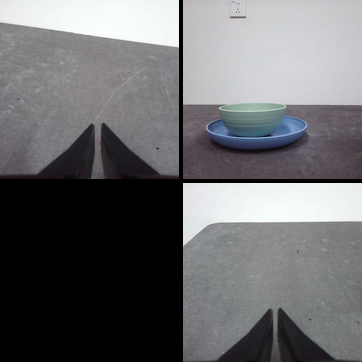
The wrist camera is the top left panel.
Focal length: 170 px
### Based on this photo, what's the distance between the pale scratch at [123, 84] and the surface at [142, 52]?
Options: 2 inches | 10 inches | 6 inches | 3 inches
10 inches

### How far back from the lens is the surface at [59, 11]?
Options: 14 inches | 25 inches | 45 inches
25 inches

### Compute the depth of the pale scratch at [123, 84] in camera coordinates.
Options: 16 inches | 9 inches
16 inches

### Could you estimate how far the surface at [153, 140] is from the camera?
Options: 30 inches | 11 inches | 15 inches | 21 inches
11 inches

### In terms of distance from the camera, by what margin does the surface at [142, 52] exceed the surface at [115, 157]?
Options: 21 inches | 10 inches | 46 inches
21 inches

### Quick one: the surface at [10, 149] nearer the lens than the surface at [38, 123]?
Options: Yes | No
Yes

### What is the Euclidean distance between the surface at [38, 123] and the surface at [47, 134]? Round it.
1 inch

